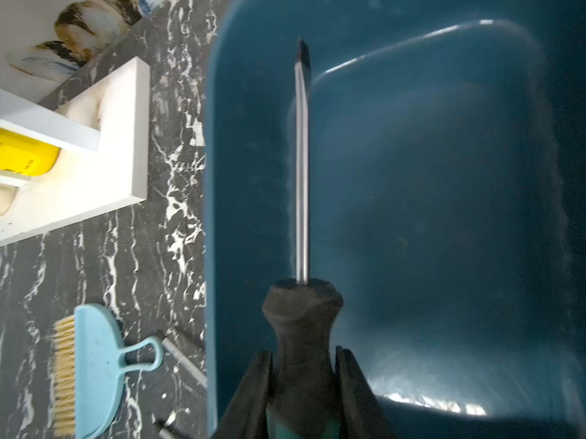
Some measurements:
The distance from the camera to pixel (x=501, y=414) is 11.4 centimetres.
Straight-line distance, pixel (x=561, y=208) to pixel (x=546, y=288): 3.6 centimetres.
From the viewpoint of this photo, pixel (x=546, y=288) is 11.1 centimetres away.
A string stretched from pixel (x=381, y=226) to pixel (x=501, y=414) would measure 10.3 centimetres.
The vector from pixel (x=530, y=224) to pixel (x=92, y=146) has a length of 40.3 centimetres.
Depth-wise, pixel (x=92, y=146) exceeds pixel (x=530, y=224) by 18.0 centimetres.
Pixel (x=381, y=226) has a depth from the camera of 15.1 centimetres.
